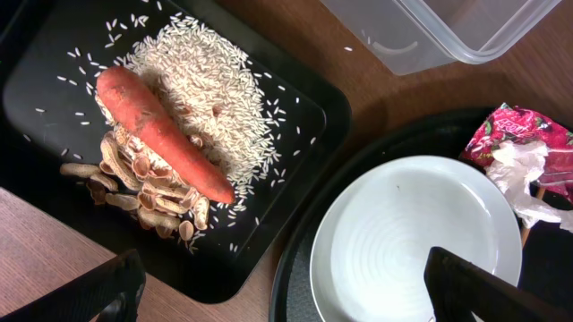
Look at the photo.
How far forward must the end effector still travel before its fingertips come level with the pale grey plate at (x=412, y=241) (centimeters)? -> About 13.5cm along the axis.
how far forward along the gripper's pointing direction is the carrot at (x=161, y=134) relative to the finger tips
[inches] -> 4.8in or so.
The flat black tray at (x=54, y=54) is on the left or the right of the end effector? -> Hmm, left.
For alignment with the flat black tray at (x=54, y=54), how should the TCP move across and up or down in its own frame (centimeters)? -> It's 18.5cm left and 4.9cm up in the gripper's frame.
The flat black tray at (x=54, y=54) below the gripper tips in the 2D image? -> No.
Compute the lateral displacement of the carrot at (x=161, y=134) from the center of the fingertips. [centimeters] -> Roughly 8.9cm left.
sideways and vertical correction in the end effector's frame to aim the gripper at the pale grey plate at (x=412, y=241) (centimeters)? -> Shift 11.4cm right and 11.0cm down.
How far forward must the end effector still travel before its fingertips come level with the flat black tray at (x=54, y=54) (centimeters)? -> I'd say 17.1cm.
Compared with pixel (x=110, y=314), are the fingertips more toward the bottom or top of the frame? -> The fingertips are nearer the top of the frame than pixel (x=110, y=314).
